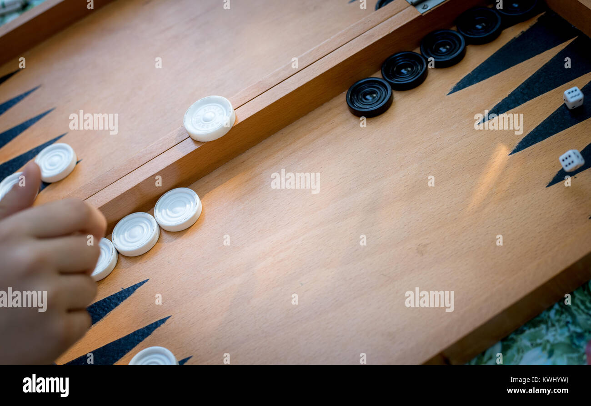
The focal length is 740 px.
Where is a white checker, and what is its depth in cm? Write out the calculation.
Pixel: (209, 118)
Edge pixels: (187, 129), (232, 107)
Span in pixels = sqrt((232 - 187)^2 + (129 - 107)^2) = 50 px
Real span ≈ 3.0 cm
Distance = focal length * real span / span in pixels = 740 * 3.0 / 50 = 44.4 cm
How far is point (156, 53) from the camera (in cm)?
53.3
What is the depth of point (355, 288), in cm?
39.8
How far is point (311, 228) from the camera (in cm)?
42.1
